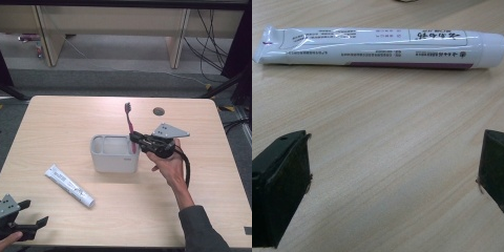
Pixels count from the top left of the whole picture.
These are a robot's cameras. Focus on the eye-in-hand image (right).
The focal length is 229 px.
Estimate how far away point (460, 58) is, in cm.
18.1
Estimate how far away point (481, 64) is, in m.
0.186
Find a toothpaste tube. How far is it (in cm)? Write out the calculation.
Location: (380, 47)
Endpoints: (379, 65), (380, 28)
Size in the image = sqrt((380 - 379)^2 + (65 - 28)^2) = 37 px
True size: about 3.1 cm
Distance from the camera = focal length * true size / size in the image = 229 * 3.1 / 37 = 19.2 cm
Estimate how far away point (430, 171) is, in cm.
14.2
